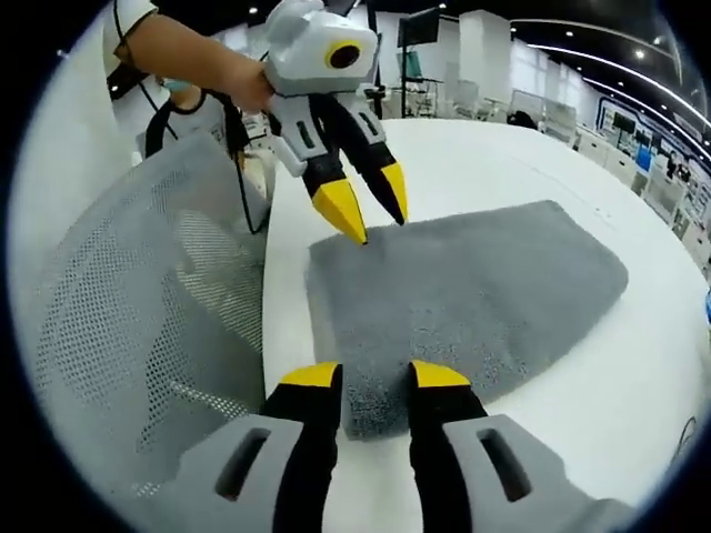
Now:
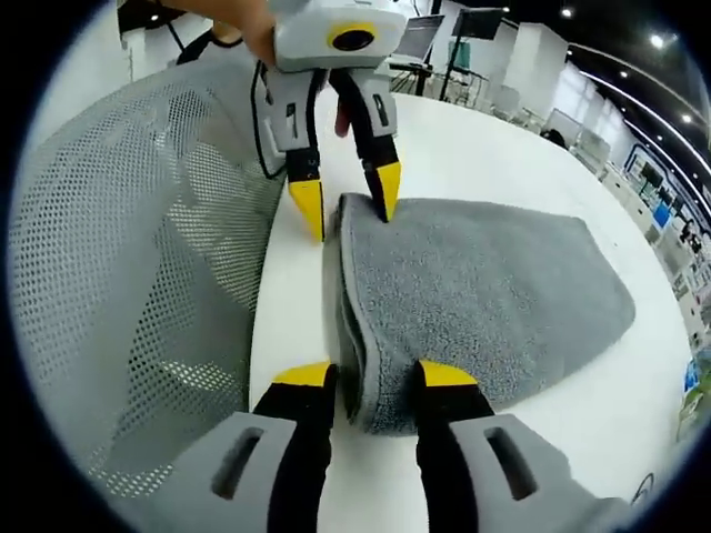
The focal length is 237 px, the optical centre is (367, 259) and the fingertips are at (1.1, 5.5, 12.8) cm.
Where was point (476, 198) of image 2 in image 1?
[443, 212]
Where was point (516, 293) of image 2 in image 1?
[489, 293]
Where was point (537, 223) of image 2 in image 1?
[508, 218]
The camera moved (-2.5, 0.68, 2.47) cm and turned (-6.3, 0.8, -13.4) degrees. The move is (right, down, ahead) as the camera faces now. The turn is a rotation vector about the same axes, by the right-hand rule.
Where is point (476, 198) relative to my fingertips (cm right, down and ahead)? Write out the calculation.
Match in image 1: (443, 212)
Lens distortion: too large to triangulate
Depth ≈ 25.0 cm
Right of the camera ≈ 12.8 cm
Down from the camera ≈ -7.3 cm
From the fingertips = (right, down, depth) - fingertips = (12.8, -7.3, 25.0) - (1.1, 5.5, 12.8) = (11.7, -12.8, 12.2) cm
If I closed now, would that point be between the fingertips? no
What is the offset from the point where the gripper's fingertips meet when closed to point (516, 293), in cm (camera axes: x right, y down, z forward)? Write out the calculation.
Match in image 1: (489, 293)
Lens distortion: too large to triangulate
Depth ≈ 15.4 cm
Right of the camera ≈ 11.4 cm
Down from the camera ≈ 2.6 cm
From the fingertips = (right, down, depth) - fingertips = (11.4, 2.6, 15.4) - (1.1, 5.5, 12.8) = (10.3, -2.9, 2.6) cm
If I closed now, would that point be between the fingertips? no
